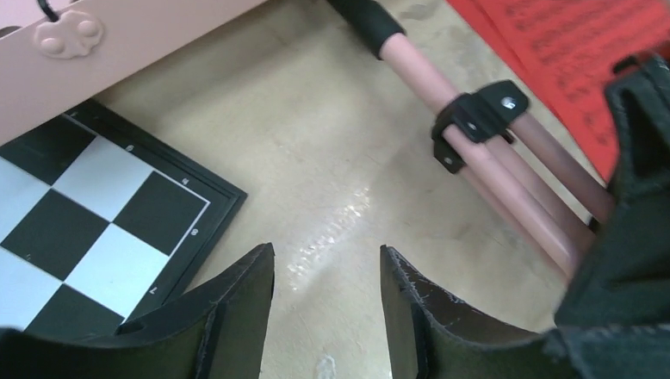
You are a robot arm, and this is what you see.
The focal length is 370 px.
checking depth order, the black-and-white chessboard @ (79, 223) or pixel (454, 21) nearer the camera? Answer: the black-and-white chessboard @ (79, 223)
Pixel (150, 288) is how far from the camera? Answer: approx. 19.2 cm
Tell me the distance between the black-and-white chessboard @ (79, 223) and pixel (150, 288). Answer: approx. 5.0 cm
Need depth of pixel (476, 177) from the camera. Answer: approx. 20.6 cm
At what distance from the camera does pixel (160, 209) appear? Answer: approx. 20.2 cm
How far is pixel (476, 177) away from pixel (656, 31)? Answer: approx. 29.7 cm
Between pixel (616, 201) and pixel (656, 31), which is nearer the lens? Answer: pixel (616, 201)
